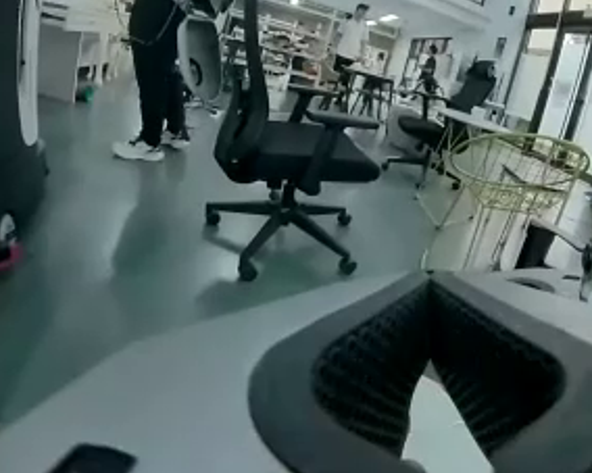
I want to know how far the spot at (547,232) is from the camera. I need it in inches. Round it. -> About 13 inches.
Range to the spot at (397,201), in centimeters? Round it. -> About 192 centimeters.
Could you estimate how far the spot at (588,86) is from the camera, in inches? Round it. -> About 106 inches.
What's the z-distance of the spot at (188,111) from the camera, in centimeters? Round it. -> About 278 centimeters.
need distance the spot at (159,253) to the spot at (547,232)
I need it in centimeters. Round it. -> About 121 centimeters.
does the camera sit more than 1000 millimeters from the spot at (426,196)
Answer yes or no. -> Yes.
